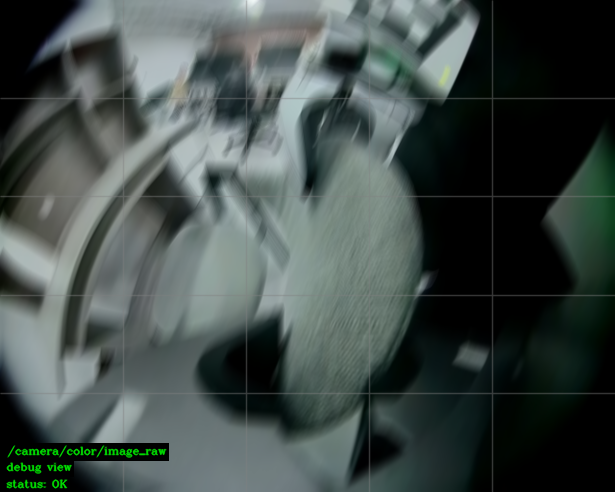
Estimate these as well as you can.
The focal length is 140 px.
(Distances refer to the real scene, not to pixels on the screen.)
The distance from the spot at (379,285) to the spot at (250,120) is 1756 millimeters.
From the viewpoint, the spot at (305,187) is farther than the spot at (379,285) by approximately 71 millimeters.
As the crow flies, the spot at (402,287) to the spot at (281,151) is 1921 millimeters.
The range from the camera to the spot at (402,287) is 63 millimeters.
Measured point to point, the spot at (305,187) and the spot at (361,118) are 82 millimeters apart.
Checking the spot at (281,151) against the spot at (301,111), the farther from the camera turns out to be the spot at (281,151).
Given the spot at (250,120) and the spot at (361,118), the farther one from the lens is the spot at (250,120).
